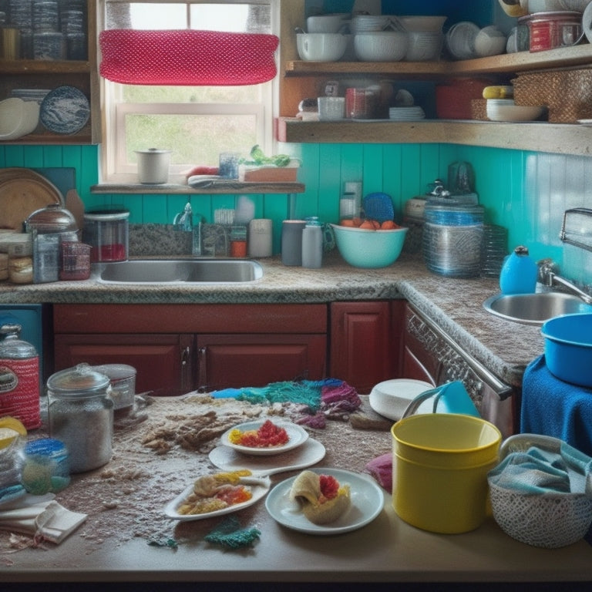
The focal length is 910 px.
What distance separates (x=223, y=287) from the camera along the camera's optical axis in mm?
3771

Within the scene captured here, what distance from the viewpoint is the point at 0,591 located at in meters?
1.54

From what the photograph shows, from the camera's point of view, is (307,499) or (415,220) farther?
(415,220)

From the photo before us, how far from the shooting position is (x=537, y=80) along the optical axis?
321 cm

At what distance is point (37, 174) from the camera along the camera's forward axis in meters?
4.42

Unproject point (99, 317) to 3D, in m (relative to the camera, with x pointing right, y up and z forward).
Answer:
(-0.82, -0.09, 3.78)

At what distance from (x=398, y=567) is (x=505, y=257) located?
8.72 ft

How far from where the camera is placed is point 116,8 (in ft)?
14.5

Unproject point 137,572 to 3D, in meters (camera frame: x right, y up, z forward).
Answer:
(-0.26, -0.45, 1.49)

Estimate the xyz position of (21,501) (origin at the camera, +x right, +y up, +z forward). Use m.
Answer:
(-0.52, -0.39, 1.73)

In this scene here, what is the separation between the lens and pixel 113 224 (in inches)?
171

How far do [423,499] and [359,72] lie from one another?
121 inches

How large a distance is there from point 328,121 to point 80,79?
4.08 ft

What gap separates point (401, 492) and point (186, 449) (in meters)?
0.57

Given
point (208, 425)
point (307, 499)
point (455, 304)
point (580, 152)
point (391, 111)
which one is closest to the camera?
point (307, 499)

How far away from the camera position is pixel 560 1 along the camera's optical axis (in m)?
2.99

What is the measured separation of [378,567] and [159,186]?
3.19 metres

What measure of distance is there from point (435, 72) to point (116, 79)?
5.03 feet

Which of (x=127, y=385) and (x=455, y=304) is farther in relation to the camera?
(x=455, y=304)

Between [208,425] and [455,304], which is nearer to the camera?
[208,425]

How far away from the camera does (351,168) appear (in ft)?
15.1

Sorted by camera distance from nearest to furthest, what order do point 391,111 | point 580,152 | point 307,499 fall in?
1. point 307,499
2. point 580,152
3. point 391,111

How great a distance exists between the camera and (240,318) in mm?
3789
